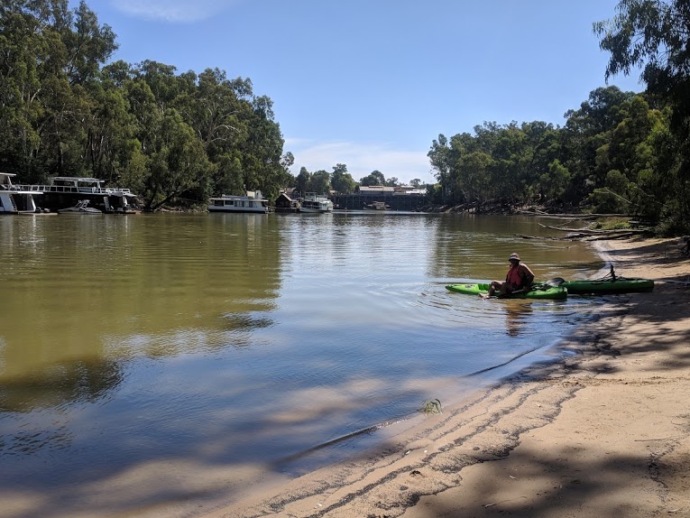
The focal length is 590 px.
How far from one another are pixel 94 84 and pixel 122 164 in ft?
32.3

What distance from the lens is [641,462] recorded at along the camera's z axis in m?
4.24

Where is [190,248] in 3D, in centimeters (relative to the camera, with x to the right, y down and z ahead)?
(-713, -46, 2709)

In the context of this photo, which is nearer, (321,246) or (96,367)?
(96,367)

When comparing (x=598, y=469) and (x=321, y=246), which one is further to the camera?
(x=321, y=246)

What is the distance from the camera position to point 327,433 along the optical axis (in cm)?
558

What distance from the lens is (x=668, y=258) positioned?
73.0 ft

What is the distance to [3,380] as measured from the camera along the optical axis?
715 cm

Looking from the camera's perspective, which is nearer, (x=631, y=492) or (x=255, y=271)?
(x=631, y=492)

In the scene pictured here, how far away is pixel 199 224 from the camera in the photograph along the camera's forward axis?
170 ft

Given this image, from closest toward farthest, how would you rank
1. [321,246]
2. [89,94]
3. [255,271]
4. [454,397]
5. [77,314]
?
[454,397], [77,314], [255,271], [321,246], [89,94]

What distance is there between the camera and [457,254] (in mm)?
27551

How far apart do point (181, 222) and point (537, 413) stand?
51.9 metres

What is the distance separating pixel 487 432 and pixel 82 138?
73580mm

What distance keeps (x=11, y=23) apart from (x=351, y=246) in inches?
2116

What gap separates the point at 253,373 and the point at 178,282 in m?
9.17

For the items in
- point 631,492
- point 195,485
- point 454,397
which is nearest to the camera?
point 631,492

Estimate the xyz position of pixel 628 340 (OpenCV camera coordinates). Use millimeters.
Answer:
(4513, 1307, 9361)

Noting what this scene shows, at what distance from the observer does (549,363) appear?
8.26 m

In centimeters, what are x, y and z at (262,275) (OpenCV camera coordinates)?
(-257, 53, 1836)

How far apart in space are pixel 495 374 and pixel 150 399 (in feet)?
14.3

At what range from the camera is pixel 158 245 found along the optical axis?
27.9 m

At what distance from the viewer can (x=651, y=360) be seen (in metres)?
7.72
